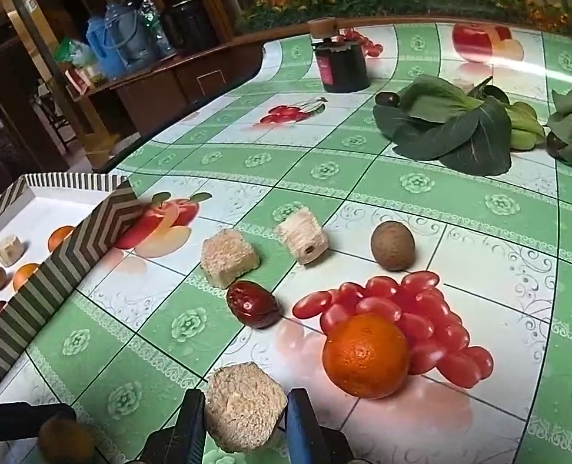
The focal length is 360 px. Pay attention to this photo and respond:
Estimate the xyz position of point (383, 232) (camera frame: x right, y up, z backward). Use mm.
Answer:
(47, 1, -171)

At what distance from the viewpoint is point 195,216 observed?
265 millimetres

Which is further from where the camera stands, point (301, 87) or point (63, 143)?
point (63, 143)

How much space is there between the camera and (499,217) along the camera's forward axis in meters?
0.191

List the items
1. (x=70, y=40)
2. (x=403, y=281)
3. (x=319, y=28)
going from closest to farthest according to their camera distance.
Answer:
1. (x=403, y=281)
2. (x=319, y=28)
3. (x=70, y=40)

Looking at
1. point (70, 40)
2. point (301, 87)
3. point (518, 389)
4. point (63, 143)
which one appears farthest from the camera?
point (63, 143)

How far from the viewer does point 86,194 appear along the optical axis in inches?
12.53

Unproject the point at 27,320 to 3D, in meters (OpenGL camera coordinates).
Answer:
(-0.180, -0.054, -0.201)

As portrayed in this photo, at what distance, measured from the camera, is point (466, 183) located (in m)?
0.222

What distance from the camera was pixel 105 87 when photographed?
152.3cm

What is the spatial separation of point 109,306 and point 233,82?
455 millimetres

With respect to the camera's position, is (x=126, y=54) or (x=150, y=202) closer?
(x=150, y=202)

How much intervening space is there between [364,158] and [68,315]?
245mm

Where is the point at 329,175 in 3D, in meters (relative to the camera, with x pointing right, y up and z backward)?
(0.032, 0.042, -0.263)

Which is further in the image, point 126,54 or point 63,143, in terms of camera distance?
point 63,143

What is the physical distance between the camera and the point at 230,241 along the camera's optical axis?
20.0 centimetres

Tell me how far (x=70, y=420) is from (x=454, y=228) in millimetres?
222

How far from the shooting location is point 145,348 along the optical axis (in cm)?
17.7

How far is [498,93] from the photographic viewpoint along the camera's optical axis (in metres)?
0.251

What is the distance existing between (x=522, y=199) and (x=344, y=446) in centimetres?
19.7

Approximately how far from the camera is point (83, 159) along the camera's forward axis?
332.2 cm

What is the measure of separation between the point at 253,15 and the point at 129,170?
1.159 metres

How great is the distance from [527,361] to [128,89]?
1.729 meters
